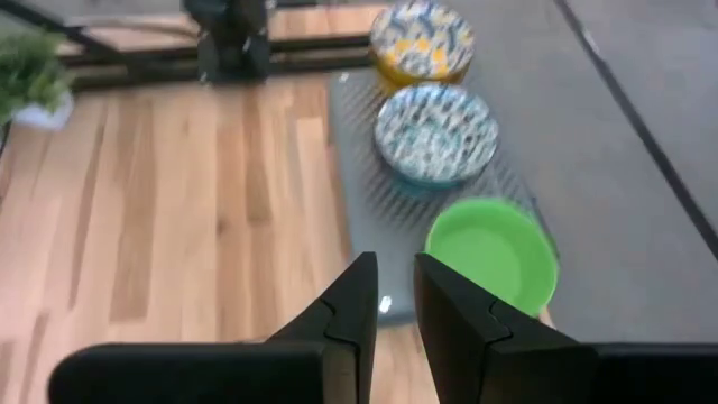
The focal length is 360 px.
Operator: Farther one, the spot at pixel (31, 143) or the spot at pixel (398, 262)? Tell me briefly.
Robot: The spot at pixel (31, 143) is the farther one.
Operator: Please report the distance between the lens and the spot at pixel (339, 212). Tell me briefly.
Robot: That's 0.56m.
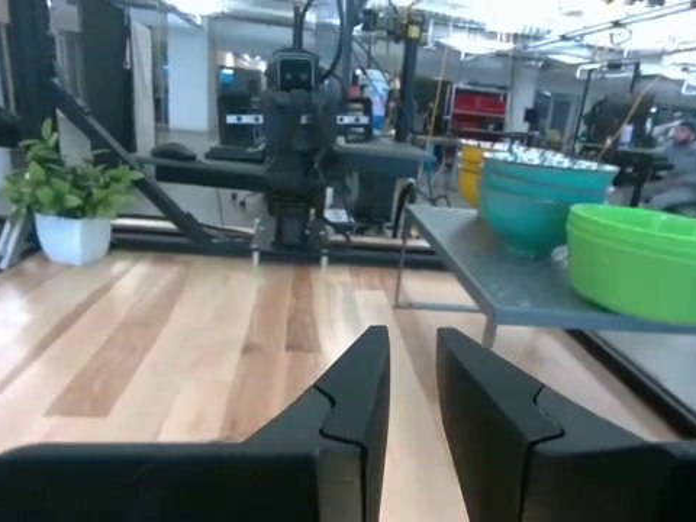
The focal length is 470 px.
Operator: Farther one, the spot at pixel (102, 238) or the spot at pixel (664, 166)? Tell me briefly.
Robot: The spot at pixel (664, 166) is the farther one.
Operator: Please report the distance between the lens and the spot at pixel (637, 237). Tell me briefly.
Robot: That's 0.28m.
